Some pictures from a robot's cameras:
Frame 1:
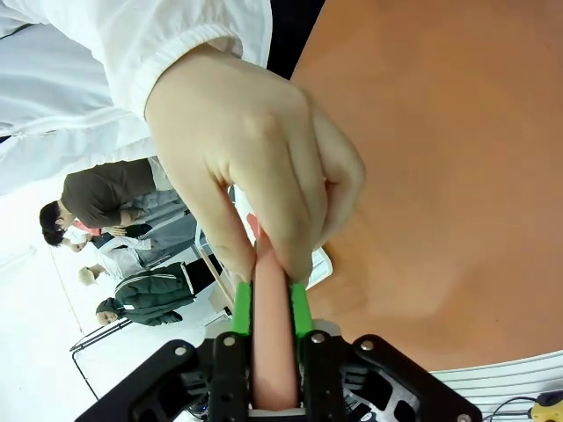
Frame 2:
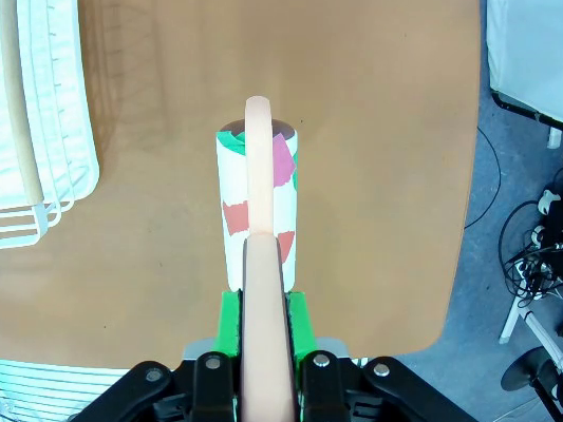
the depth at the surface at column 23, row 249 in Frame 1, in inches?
133.5 inches

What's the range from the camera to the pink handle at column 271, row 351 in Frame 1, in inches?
4.2 inches

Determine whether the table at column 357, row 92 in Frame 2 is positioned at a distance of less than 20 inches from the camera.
yes

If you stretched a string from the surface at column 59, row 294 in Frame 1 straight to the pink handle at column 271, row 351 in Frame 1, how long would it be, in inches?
169.2 inches

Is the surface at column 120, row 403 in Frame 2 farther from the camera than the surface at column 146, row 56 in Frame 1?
no

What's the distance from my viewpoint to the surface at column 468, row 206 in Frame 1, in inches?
14.2 inches

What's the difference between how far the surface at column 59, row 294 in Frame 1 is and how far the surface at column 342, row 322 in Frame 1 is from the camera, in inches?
97.7 inches

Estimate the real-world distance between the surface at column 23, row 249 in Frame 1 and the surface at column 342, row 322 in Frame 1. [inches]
180.0 inches

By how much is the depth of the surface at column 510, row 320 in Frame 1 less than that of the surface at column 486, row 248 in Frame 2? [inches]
41.5 inches

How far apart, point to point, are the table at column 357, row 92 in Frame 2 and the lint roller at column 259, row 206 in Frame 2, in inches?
9.0 inches

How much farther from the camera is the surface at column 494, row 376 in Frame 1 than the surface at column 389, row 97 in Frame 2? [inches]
5.3 inches

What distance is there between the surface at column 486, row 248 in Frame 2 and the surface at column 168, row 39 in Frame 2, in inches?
57.5 inches

